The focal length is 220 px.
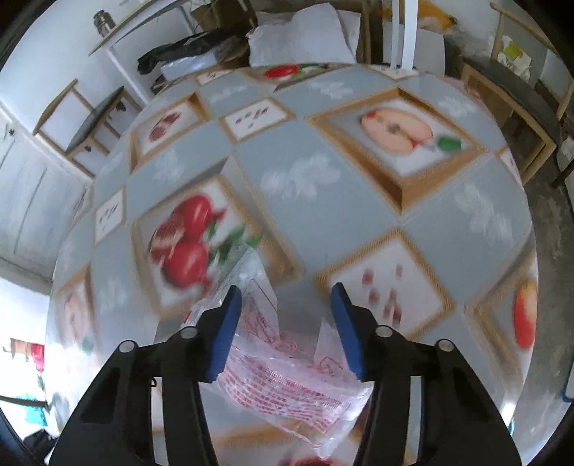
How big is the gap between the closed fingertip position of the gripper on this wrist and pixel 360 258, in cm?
5.1

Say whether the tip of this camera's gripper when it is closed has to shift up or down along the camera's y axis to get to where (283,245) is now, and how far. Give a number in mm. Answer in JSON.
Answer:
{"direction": "up", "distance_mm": 31}

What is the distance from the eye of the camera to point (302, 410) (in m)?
0.100

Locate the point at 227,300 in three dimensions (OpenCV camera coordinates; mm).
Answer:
(-27, 31, 100)

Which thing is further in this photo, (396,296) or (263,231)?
(263,231)

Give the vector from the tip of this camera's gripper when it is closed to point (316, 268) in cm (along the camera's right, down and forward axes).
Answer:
(1.9, -1.7, 0.7)

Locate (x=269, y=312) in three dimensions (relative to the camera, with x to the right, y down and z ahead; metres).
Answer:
(-0.009, 0.045, 0.128)

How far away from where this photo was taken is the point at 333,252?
13.7cm

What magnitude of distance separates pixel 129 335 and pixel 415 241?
23.8 cm

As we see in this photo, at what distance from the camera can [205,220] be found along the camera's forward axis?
169 millimetres

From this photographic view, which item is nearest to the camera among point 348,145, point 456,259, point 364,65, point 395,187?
point 456,259

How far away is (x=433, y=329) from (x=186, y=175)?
0.788ft

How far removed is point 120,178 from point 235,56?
83.3cm

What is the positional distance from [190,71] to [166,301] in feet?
3.308

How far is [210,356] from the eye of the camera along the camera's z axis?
6.7 cm

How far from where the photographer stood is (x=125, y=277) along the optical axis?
167mm

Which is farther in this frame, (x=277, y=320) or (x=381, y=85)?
(x=381, y=85)

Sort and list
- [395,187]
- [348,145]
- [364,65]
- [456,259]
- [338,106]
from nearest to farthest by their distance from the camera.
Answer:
1. [456,259]
2. [395,187]
3. [348,145]
4. [338,106]
5. [364,65]

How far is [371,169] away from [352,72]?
17.8 cm

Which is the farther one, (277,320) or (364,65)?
(364,65)

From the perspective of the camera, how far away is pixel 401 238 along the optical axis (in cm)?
13.0

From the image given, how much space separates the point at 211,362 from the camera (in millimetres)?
65

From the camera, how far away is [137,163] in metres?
0.234

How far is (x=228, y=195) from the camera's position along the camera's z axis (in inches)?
6.85

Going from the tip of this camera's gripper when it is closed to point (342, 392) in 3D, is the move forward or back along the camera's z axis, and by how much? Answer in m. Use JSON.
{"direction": "back", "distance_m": 0.033}

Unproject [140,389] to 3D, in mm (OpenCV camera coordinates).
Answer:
(-49, 52, 49)

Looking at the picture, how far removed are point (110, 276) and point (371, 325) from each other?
23.2 centimetres
